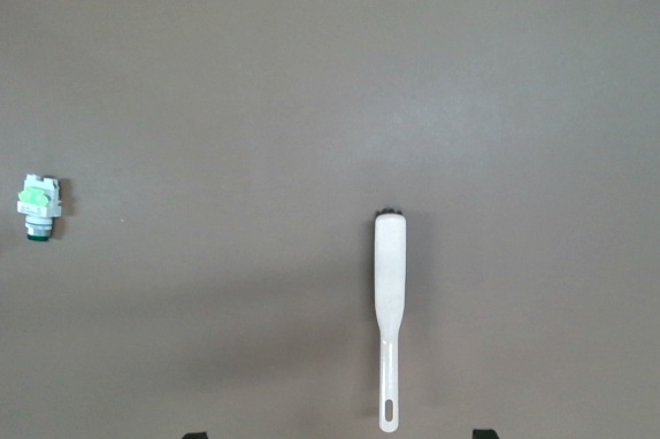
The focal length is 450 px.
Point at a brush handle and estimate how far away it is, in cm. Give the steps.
Location: (389, 346)
Endpoints: (389, 339), (389, 431)
Apparent span = 431 - 339 = 92 px
Actual span ≈ 11.8 cm
Distance = focal length × actual span / apparent span = 450 × 11.8 / 92 = 57.7 cm
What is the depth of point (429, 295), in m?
0.616
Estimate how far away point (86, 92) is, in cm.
56.3
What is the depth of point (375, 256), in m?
0.560
